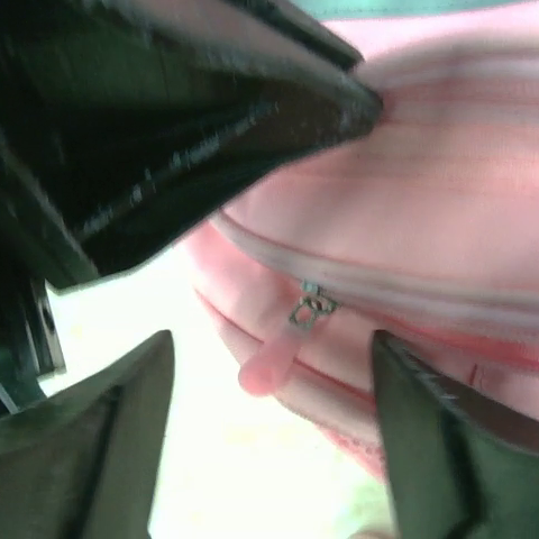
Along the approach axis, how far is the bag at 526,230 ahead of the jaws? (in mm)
6
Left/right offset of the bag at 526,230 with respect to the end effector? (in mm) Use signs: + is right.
64
